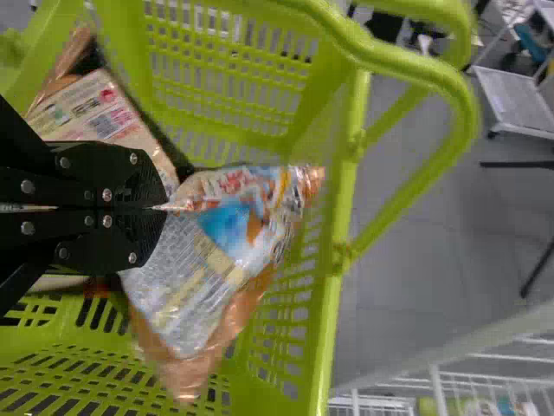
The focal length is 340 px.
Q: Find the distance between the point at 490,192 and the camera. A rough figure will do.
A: Estimated at 1.6 metres.
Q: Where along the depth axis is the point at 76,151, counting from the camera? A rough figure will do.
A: 0.1 metres.
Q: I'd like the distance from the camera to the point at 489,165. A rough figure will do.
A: Close to 1.6 metres.
